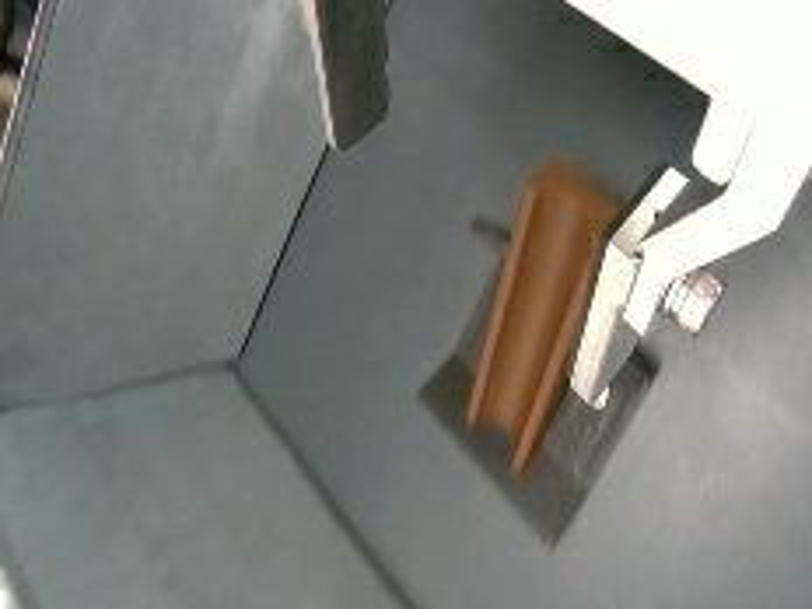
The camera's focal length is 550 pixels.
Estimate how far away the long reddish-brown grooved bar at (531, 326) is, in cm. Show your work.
Actual size ≈ 15.5 cm
Endpoints: (499, 431), (578, 173)
Apparent size = √((578 - 499)² + (431 - 173)²) = 270 px
Distance = focal length × actual size / apparent size = 550 × 15.5 / 270 = 31.6 cm
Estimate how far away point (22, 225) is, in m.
0.433
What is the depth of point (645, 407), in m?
0.353
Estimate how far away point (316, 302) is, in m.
0.469
